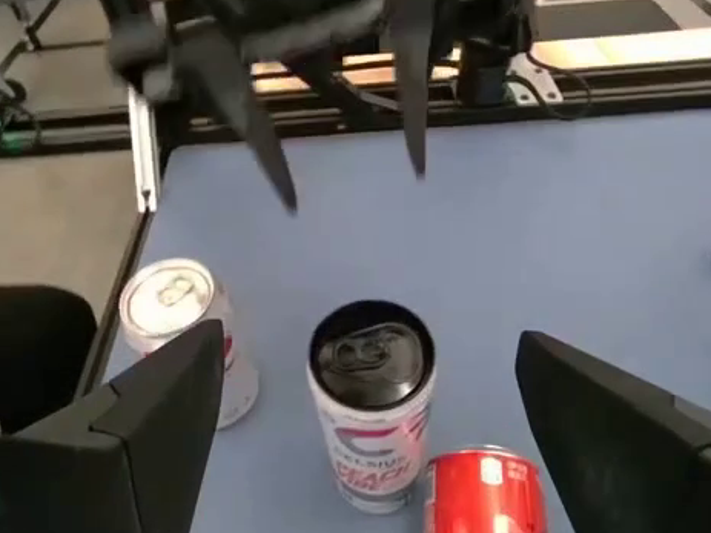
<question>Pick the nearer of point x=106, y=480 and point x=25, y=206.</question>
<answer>point x=106, y=480</answer>
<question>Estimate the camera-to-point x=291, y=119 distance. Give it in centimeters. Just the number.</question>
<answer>58.8</answer>
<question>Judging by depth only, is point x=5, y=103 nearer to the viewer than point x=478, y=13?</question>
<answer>nope</answer>
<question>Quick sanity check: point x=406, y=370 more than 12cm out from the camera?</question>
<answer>yep</answer>
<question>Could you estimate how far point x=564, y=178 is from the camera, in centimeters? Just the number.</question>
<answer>51.9</answer>
